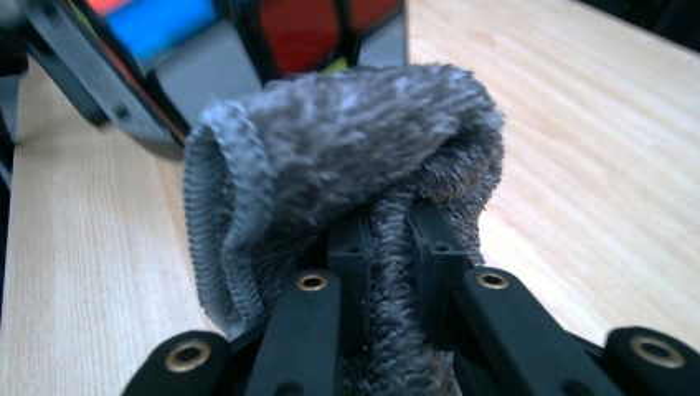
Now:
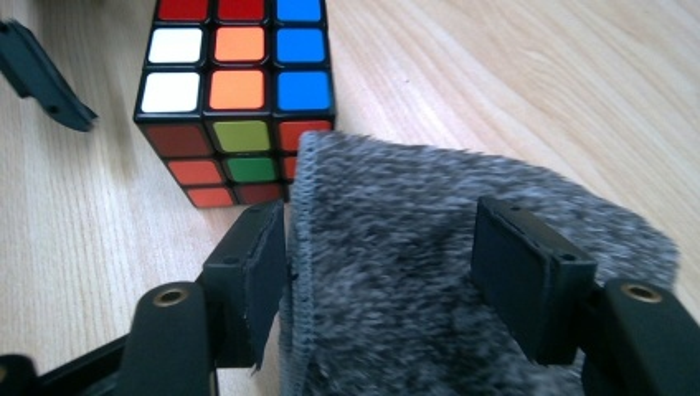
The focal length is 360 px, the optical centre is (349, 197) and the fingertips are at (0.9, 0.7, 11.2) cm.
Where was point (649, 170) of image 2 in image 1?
[577, 244]
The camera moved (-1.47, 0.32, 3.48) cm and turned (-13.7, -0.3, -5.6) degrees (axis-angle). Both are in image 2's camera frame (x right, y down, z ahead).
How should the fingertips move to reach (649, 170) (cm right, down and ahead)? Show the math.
Match in image 1: (577, 244)
Lens distortion: small
With the camera's turn undone = (577, 244) rotated by (13.7, 0.3, 5.6) degrees = (576, 180)
Disparity in x = 576 - 649 = -73 px
Pixels from centre = 576 - 349 = 227 px
Depth = (focal length * move right - pixels from centre * move ahead) / disparity = (360 * (-1.47) - 227 * 3.48) / (-73) = (-529.2 - 789.96) / (-73) = -1319.16 / (-73) = 18.1 cm
Right of the camera ~ 15.3 cm
Down from the camera ~ -1.4 cm
Offset = (right, down, depth) - fingertips = (15.3, -1.4, 18.1) - (0.9, 0.7, 11.2) = (14.4, -2.1, 6.9) cm
If I closed now, would that point be between the fingertips? no
